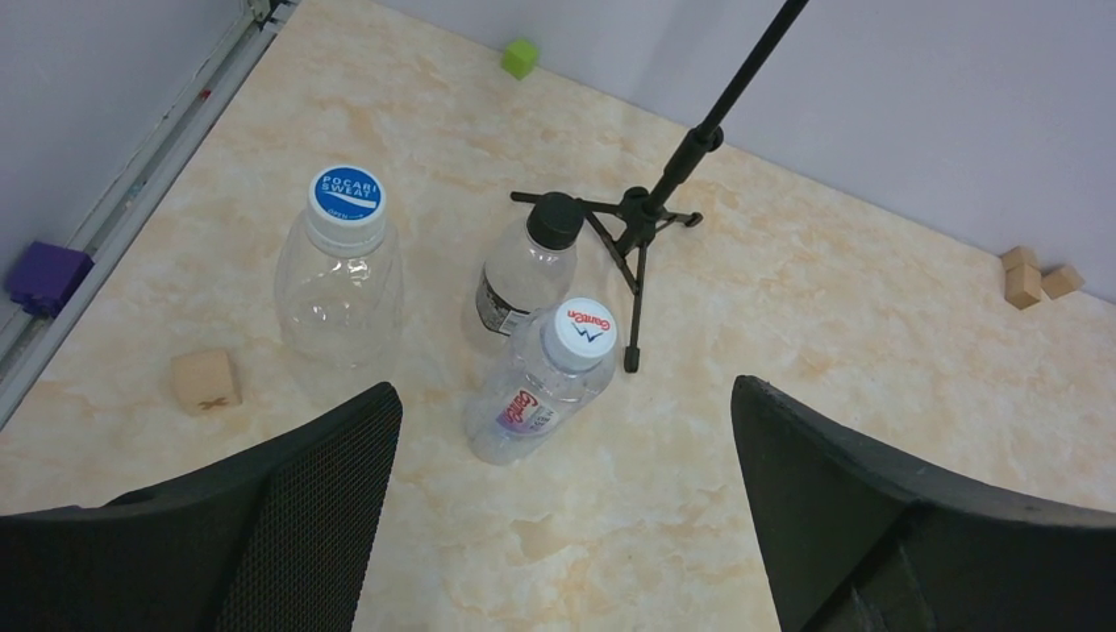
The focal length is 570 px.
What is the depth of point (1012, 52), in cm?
50.8
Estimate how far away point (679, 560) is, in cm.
41.8
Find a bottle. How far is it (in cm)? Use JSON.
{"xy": [556, 369], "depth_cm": 27.2}
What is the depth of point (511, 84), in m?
0.579
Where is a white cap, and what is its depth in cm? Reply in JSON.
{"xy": [346, 220], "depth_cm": 21.7}
